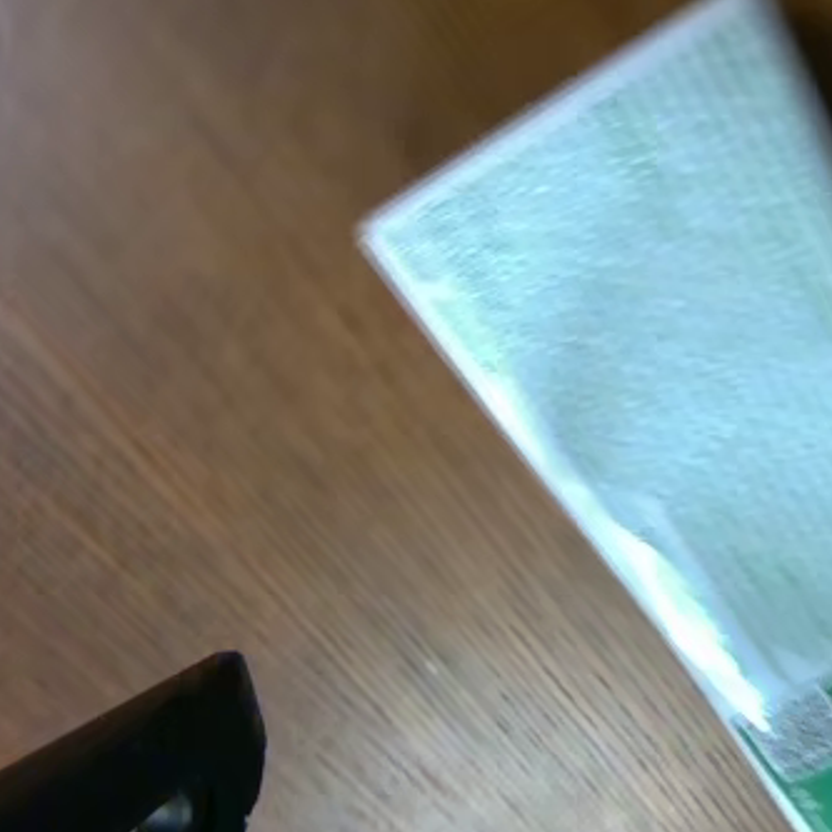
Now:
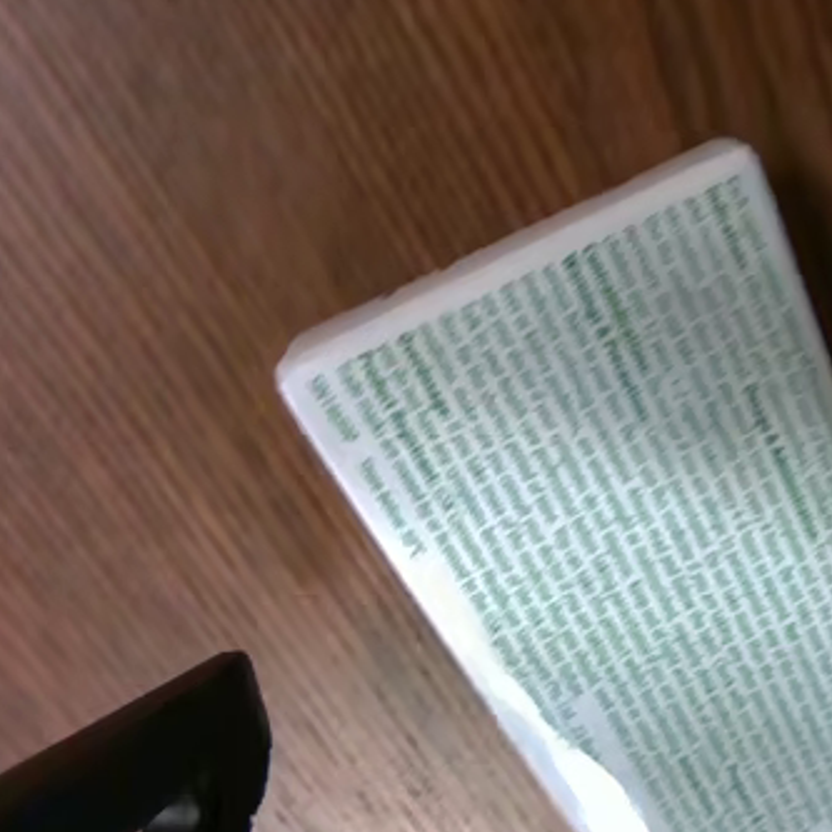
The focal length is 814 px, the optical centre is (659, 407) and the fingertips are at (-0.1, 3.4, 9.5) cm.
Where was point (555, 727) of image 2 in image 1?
[620, 522]
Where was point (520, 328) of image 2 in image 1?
[565, 171]
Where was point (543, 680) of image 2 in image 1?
[605, 481]
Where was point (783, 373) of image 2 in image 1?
[802, 192]
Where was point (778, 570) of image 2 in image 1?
[812, 376]
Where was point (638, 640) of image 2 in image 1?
[686, 444]
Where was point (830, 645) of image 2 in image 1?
out of view
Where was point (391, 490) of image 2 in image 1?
[465, 323]
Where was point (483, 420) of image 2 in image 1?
[542, 256]
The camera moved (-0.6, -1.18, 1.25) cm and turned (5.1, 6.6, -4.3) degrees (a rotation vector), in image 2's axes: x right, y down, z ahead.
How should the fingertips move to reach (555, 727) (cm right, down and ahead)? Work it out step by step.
Match in image 1: (620, 522)
Lens distortion: small
Corrected for the turn = (620, 522) rotated by (-5.1, -6.6, 4.3) degrees = (512, 592)
Shift in y = 592 - 727 = -135 px
Pixels from centre = 592 - 407 = 185 px
Depth = (focal length * move down - pixels from centre * move ahead) / shift = (814 * (-1.18) - 185 * 1.25) / (-135) = (-960.52 - 231.25) / (-135) = -1191.77 / (-135) = 8.8 cm
Right of the camera = (x - centre x) * depth / focal length = (555 - 659) * 8.8 / 814 = -1.1 cm
Down from the camera = (y - centre y) * depth / focal length = (727 - 407) * 8.8 / 814 = 3.5 cm
Offset = (right, down, depth) - fingertips = (-1.1, 3.5, 8.8) - (-0.1, 3.4, 9.5) = (-1.0, 0.1, -0.7) cm
Would closing now pinch that exact spot? yes
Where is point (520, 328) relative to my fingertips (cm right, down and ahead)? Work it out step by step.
Match in image 1: (565, 171)
Lens distortion: small
Corrected for the turn = (565, 171) rotated by (-5.1, -6.6, 4.3) degrees = (487, 234)
Shift in y = 234 - 328 = -94 px
Pixels from centre = 234 - 407 = -173 px
Depth = (focal length * move down - pixels from centre * move ahead) / shift = (814 * (-1.18) - (-173) * 1.25) / (-94) = (-960.52 - (-216.25)) / (-94) = -744.27 / (-94) = 7.9 cm
Right of the camera = (x - centre x) * depth / focal length = (520 - 659) * 7.9 / 814 = -1.3 cm
Down from the camera = (y - centre y) * depth / focal length = (328 - 407) * 7.9 / 814 = -0.8 cm
Offset = (right, down, depth) - fingertips = (-1.3, -0.8, 7.9) - (-0.1, 3.4, 9.5) = (-1.2, -4.2, -1.6) cm
Would closing now pinch that exact spot? no
